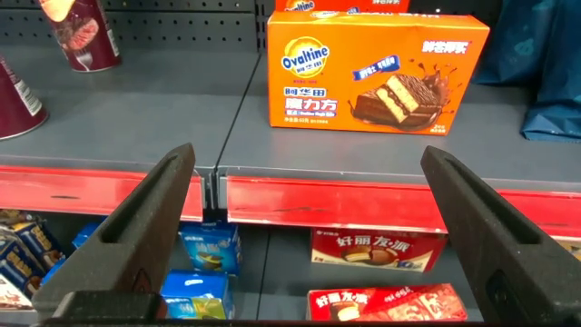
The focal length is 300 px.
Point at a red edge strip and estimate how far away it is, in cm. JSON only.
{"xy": [281, 201], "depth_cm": 25.7}
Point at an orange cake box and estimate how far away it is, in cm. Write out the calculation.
Position in the image: (369, 71)
Endpoints: (269, 67), (469, 76)
Span in pixels = √((469 − 269)² + (76 − 67)²) = 200 px
Actual span ≈ 17.3 cm
Depth = focal length × actual span / span in pixels = 300 × 17.3 / 200 = 25.9 cm
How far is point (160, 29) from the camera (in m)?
0.471
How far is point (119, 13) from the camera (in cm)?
46.6
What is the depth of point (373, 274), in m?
0.628
